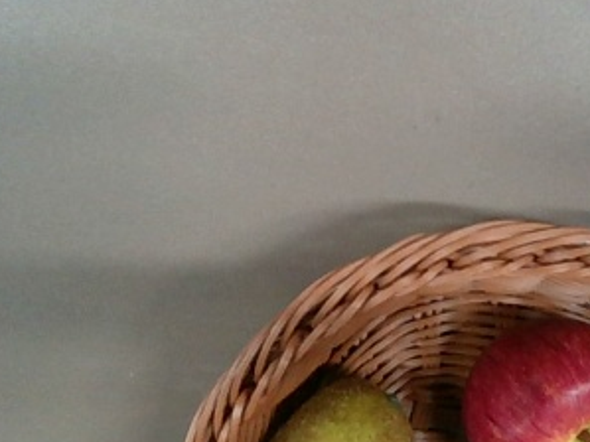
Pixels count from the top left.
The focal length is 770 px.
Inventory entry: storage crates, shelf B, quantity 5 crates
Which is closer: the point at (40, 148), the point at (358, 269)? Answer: The point at (358, 269)
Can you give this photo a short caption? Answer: A woven basket holding a red apple and a green fruit sits at the corner of the view.
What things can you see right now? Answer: I can see a wicker basket, a red apple and a greenish-brown fruit that is partly cut off.
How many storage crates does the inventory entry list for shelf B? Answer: The entry lists 5 crates.
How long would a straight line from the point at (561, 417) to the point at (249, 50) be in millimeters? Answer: ~180 mm
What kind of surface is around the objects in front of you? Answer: A plain, smooth grey surface
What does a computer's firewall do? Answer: A firewall monitors network traffic and blocks connections that its rules don't allow.
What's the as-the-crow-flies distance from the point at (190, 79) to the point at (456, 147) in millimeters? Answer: ~109 mm
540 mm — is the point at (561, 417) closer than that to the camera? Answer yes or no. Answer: Yes
